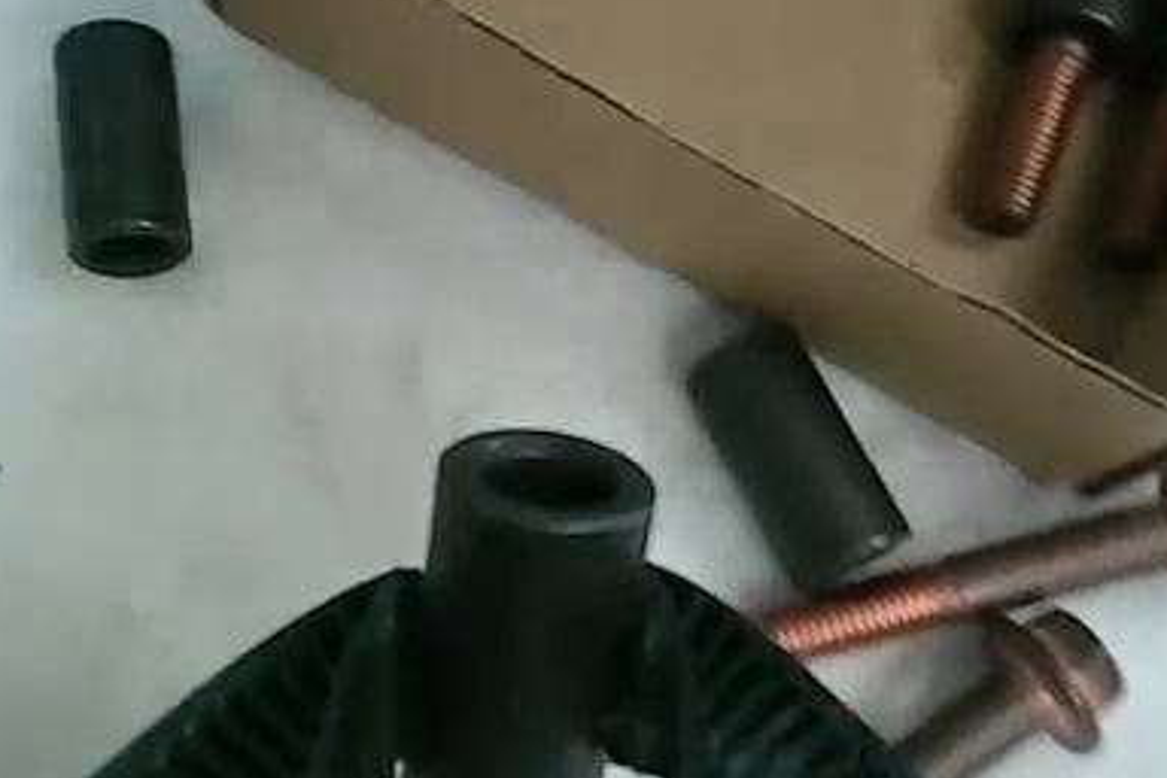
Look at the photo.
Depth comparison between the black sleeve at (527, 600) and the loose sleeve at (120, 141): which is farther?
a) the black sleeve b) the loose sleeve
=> b)
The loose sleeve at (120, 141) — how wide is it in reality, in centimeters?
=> 1.7 centimeters
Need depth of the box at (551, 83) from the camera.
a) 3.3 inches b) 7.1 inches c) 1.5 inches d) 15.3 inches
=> b)
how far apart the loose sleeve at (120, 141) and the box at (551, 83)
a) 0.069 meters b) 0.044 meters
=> a)
